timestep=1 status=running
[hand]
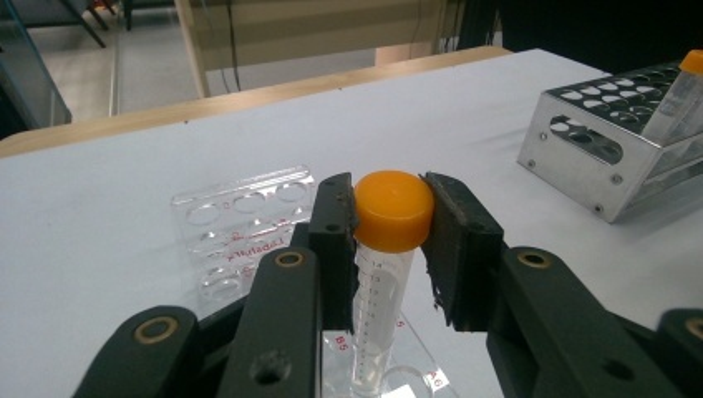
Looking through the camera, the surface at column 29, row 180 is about 32 cm away.
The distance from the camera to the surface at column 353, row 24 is 159 cm.
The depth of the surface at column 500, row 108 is 45 cm.
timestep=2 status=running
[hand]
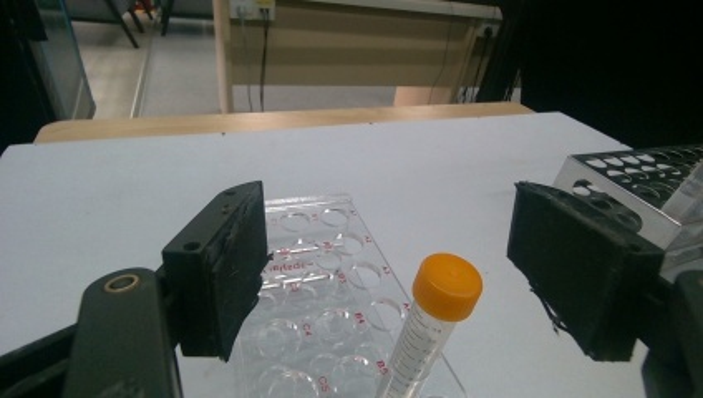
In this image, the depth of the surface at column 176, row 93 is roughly 225 cm.
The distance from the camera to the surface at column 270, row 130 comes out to 45 cm.
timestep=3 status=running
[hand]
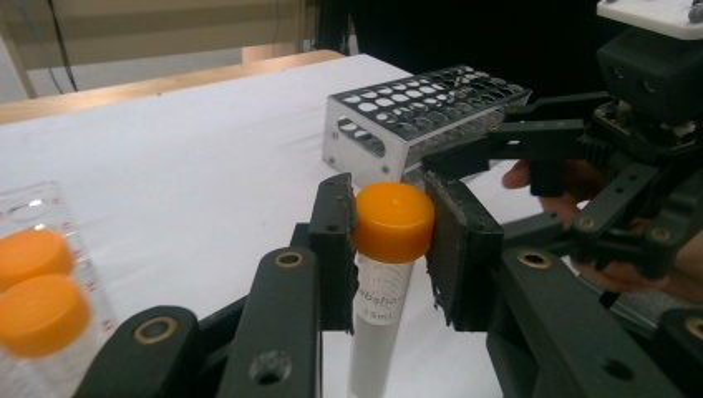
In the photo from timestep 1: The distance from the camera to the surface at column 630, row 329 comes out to 7 cm.
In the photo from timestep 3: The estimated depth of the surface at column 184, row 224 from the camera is 29 cm.
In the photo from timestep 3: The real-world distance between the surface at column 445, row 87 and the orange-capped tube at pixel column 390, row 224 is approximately 36 cm.
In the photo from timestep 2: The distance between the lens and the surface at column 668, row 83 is 98 cm.
